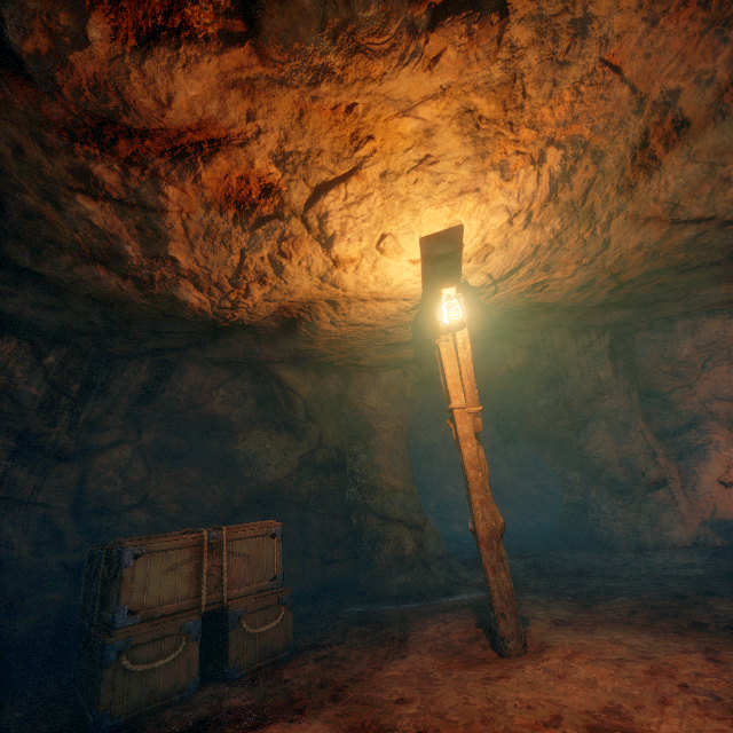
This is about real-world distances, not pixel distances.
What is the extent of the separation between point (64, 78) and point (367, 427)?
7851mm

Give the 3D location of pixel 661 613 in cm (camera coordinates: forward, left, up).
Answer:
(481, -387, -324)

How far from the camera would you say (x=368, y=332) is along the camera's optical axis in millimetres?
6680

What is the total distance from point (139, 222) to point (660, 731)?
20.3 feet

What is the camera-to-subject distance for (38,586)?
6.38 m

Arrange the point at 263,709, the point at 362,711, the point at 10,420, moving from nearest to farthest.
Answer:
1. the point at 362,711
2. the point at 263,709
3. the point at 10,420

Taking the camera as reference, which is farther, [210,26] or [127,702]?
[127,702]

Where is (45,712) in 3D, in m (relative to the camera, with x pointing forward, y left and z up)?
(4.26, 3.73, -4.02)

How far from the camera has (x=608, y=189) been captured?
4703mm

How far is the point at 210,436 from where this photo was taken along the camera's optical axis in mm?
8945

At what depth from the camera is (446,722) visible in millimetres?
2990

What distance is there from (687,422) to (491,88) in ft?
34.1

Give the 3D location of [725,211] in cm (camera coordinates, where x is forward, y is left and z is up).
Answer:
(480, -471, 203)

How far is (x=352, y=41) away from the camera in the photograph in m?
2.45

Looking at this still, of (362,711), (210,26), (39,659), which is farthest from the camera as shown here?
(39,659)

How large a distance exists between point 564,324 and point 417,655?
7187mm

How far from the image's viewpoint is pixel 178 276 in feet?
14.5

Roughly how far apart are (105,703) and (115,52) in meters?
5.64

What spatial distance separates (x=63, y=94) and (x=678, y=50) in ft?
17.5

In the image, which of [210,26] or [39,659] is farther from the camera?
[39,659]

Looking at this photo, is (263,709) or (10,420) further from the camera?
(10,420)

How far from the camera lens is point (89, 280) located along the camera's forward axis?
4.39m

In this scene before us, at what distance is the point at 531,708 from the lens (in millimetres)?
3004
